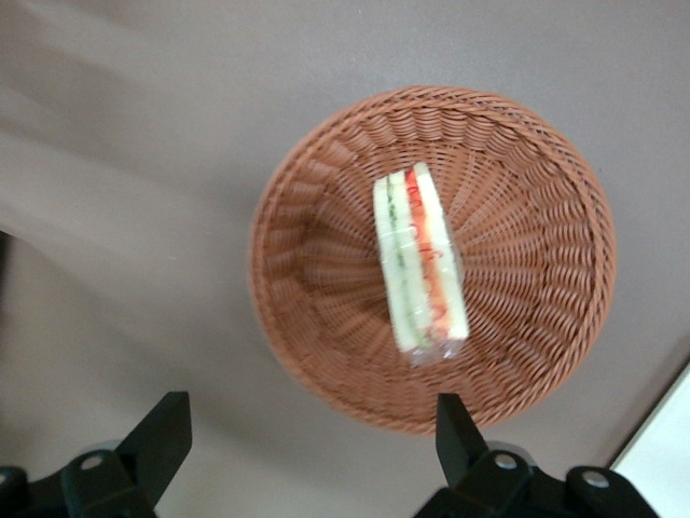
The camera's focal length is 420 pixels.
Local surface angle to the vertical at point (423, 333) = 61 deg
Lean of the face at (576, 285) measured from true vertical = 28 deg
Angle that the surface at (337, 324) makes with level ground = 1 deg
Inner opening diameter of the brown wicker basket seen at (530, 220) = 27cm
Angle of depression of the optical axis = 75 deg
